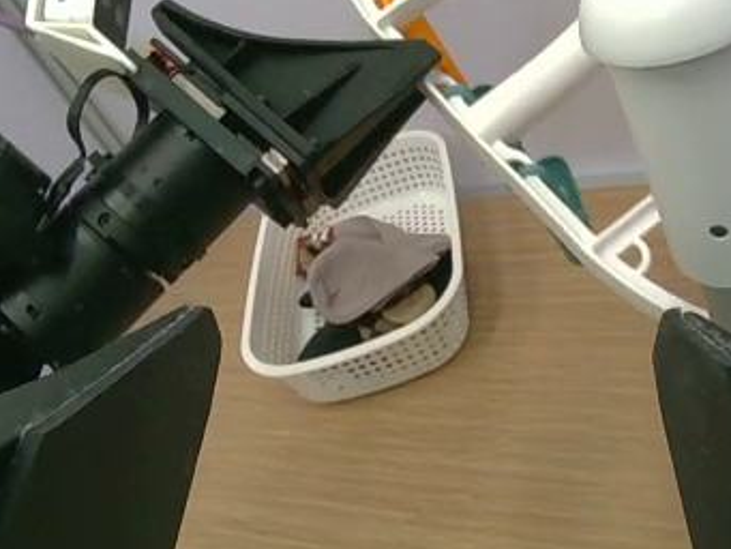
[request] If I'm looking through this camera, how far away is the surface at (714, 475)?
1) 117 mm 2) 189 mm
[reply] 1
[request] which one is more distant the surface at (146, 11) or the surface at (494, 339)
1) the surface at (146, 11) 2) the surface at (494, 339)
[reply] 1
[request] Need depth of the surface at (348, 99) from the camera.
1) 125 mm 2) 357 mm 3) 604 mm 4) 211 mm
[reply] 2
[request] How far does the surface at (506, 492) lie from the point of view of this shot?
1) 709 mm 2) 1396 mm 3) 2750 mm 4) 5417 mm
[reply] 1
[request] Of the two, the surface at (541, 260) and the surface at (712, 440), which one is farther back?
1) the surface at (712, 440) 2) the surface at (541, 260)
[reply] 2
